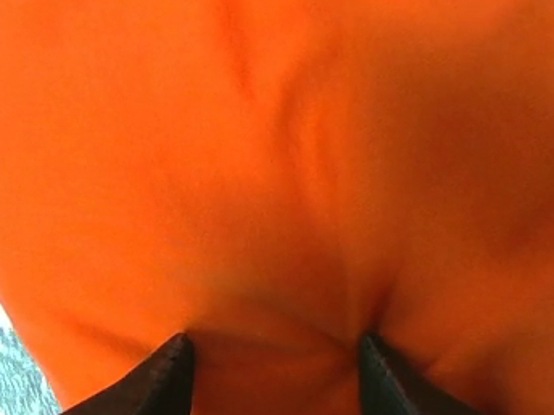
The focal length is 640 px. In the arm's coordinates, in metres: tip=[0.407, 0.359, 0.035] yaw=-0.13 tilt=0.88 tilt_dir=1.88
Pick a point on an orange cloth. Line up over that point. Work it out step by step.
Orange cloth: at (471, 115)
Going straight down, the gripper lands at: (274, 347)
Gap right in the image: about 0.045 m
Gap up in the image: about 0.050 m
Image right, in the arm's axes = (cos(yaw), sin(yaw)) = (cos(-0.13), sin(-0.13)) = (0.992, -0.130)
Image up, in the arm's axes = (-sin(yaw), cos(yaw)) = (0.130, 0.992)
Move = gap right * image right + gap up * image up = 0.045 * (0.992, -0.130) + 0.050 * (0.130, 0.992) = (0.051, 0.044) m
Target = tip + move = (0.407, 0.359) + (0.051, 0.044) = (0.458, 0.403) m
Length of the move = sqrt(0.051^2 + 0.044^2) = 0.067 m
Already lined up (within 0.02 m)? 0.067 >= 0.02, so no
